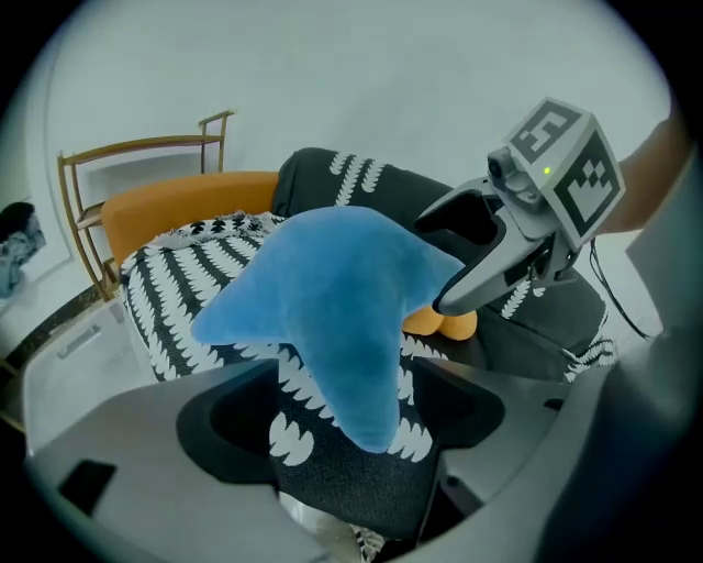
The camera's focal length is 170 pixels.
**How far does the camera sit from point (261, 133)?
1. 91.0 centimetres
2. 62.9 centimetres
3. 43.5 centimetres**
2.

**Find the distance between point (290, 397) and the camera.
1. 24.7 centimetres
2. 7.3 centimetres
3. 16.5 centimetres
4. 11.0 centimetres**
3.

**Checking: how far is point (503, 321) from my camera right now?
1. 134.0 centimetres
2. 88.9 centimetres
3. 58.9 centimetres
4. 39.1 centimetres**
4.

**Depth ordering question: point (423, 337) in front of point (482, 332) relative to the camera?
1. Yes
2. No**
1.

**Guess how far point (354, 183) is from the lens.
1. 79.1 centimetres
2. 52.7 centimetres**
2.

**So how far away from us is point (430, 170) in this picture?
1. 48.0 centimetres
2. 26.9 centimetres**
1.

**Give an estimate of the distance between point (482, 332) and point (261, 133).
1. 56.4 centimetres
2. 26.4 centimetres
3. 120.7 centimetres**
3.

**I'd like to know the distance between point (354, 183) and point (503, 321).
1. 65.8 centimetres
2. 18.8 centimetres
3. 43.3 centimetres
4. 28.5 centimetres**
1.

